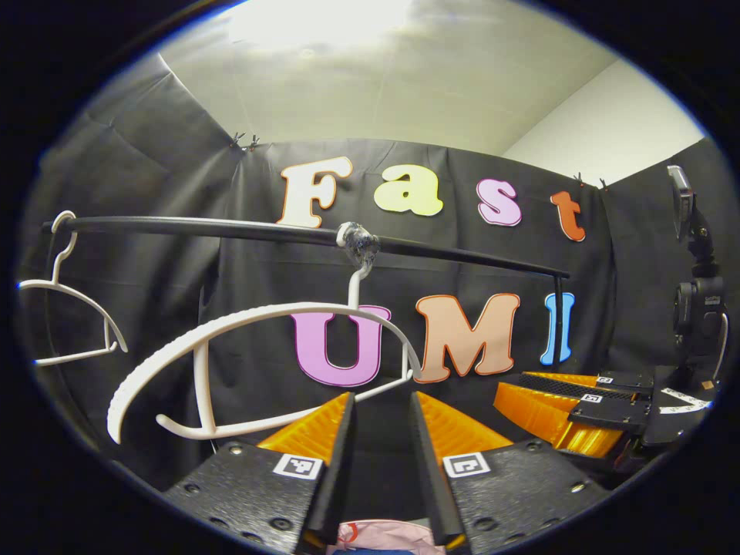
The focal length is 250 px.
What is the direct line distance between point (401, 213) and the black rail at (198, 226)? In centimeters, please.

About 53.0 centimeters.

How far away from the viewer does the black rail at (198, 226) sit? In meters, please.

Looks like 0.149 meters.

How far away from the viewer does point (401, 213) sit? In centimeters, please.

I'd say 61.4 centimeters.

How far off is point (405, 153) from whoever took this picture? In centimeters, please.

Depth: 65.6 centimeters.

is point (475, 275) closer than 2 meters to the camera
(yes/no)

Yes

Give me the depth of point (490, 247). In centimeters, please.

That's 60.7 centimeters.

